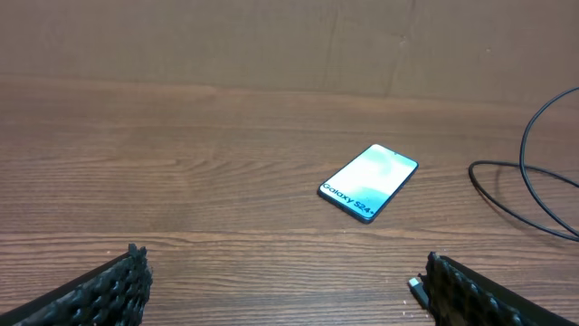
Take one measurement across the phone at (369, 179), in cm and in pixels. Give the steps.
Actual span ≈ 7.6 cm
Endpoints: (349, 162), (391, 199)
Span in pixels = √((391 − 349)² + (199 − 162)²) = 56 px
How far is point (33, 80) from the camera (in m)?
0.539
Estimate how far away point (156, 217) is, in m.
0.310
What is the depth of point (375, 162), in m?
0.416
